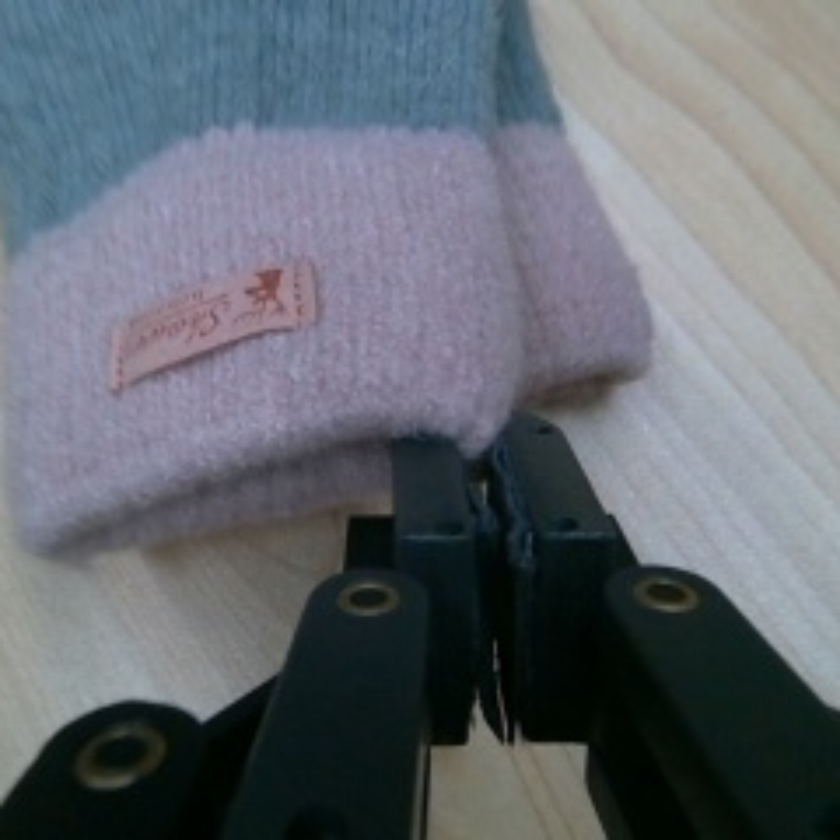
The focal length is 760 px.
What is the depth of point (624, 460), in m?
0.144
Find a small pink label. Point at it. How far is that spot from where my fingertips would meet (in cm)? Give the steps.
Where the fingertips would meet: at (468, 464), depth ≈ 11.2 cm
Small pink label: at (208, 323), depth ≈ 11.5 cm
Ahead = object depth - fingertip depth = 11.5 - 11.2 = 0.3 cm
Right of the fingertips ≈ -3.9 cm
Down from the fingertips ≈ -2.1 cm
Distance = sqrt(ahead^2 + right^2 + down^2) = sqrt(0.3^2 + (-3.9)^2 + (-2.1)^2) = 4.4 cm
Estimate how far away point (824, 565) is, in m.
0.141
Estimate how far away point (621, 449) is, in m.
0.144
